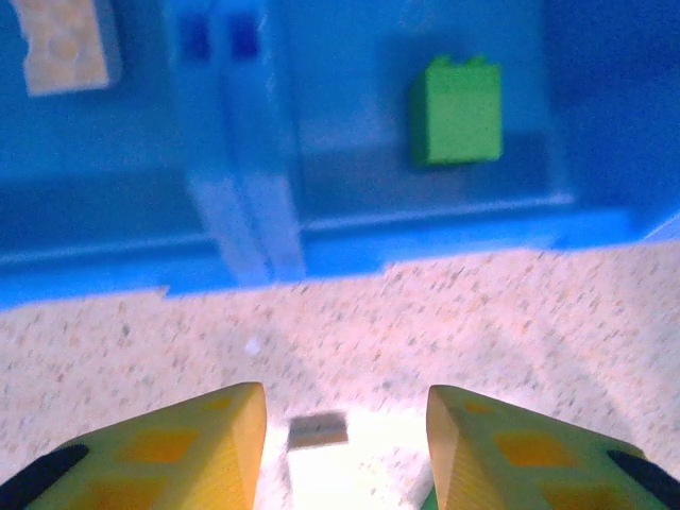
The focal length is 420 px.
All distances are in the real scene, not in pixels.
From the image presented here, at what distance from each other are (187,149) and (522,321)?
0.193 meters

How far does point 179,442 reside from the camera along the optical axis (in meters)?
0.068

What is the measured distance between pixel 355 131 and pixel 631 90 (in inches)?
4.46

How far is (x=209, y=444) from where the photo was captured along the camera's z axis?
64 mm

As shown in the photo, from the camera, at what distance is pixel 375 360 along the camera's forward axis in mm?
217

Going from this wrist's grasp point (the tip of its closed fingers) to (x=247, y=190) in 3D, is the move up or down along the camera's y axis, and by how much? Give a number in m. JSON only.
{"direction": "up", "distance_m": 0.049}

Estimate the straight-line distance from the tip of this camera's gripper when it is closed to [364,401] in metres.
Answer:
0.134

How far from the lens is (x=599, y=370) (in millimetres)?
226

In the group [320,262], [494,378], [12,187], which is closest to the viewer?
[320,262]

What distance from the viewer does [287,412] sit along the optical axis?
0.711 feet

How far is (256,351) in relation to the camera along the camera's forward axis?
0.696ft

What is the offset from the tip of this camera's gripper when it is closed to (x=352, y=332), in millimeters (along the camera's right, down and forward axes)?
(5, 6, 121)

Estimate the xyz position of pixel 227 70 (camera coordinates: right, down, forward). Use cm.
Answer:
(-2.5, -4.0, 9.1)

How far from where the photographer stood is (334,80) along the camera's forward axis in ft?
0.648

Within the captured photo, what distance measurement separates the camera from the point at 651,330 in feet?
0.741

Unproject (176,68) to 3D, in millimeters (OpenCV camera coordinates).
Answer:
(-36, -41, 90)

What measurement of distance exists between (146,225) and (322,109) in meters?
0.102

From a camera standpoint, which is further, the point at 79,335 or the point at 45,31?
the point at 79,335

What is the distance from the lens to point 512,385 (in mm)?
224

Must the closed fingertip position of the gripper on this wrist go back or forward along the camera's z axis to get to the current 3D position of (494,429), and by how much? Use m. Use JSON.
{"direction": "back", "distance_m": 0.024}

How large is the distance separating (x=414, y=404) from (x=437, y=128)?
142 mm

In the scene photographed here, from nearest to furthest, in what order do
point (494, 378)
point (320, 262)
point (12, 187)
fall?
point (320, 262) < point (12, 187) < point (494, 378)

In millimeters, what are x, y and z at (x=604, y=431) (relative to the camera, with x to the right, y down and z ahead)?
(149, 100, 230)

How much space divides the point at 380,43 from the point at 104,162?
14.3 centimetres

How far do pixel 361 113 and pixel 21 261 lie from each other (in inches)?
6.98

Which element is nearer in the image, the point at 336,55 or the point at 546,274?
the point at 336,55
